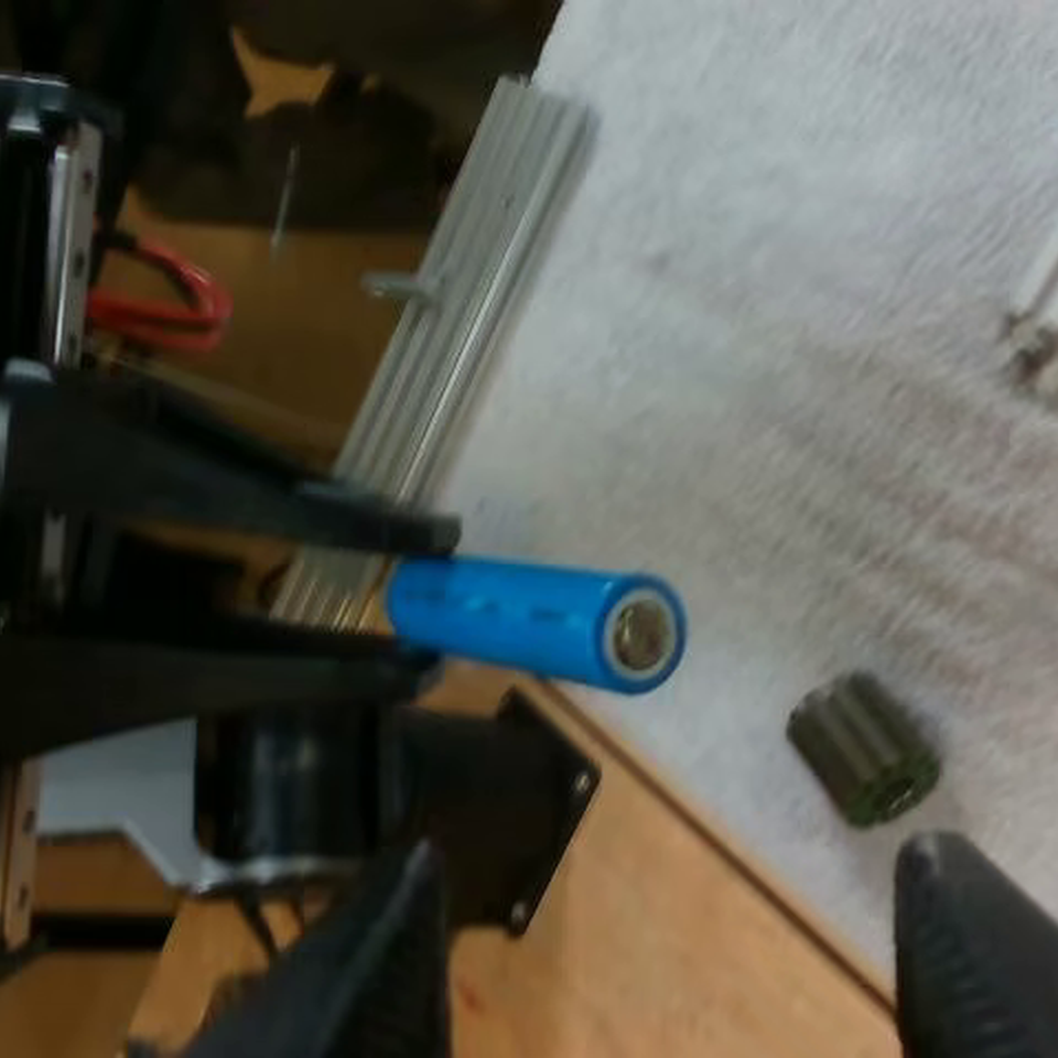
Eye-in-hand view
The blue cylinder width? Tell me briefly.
The width across the blue cylinder works out to 0.017 m.
